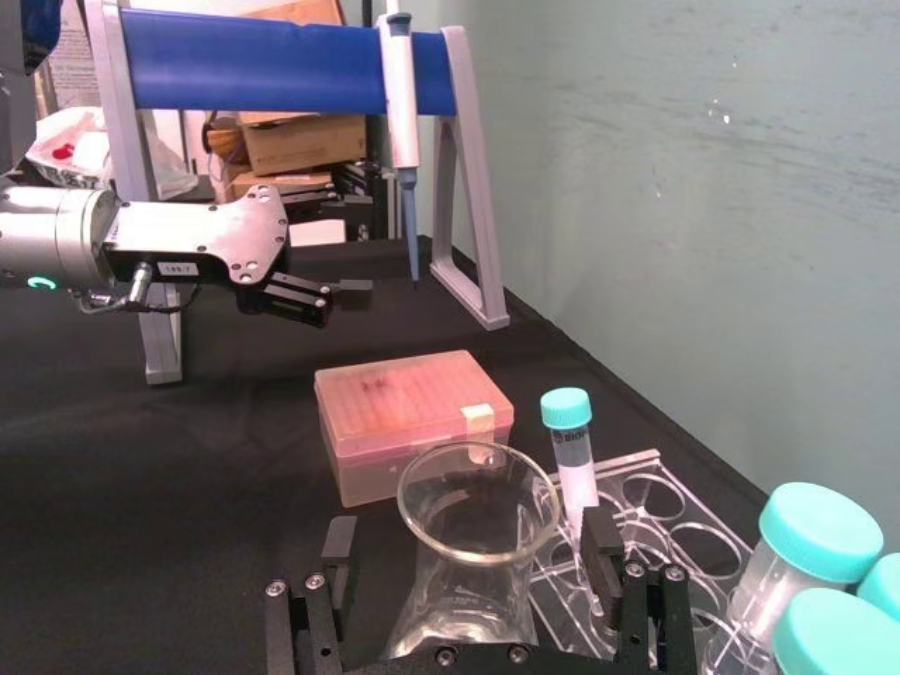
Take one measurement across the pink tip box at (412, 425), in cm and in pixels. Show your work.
True span ≈ 12.1 cm
Opposite edges: (325, 440), (512, 408)
Span in the image = sqrt((512 - 325)^2 + (440 - 408)^2) = 190 px
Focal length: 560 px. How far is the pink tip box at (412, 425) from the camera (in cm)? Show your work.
Depth = focal length * true span / span in the image = 560 * 12.1 / 190 = 35.7 cm
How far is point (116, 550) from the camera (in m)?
0.308
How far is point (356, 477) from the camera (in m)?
0.339
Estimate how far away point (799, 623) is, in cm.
15.3
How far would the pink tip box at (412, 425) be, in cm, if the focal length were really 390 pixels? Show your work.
Depth = focal length * true span / span in the image = 390 * 12.1 / 190 = 24.8 cm
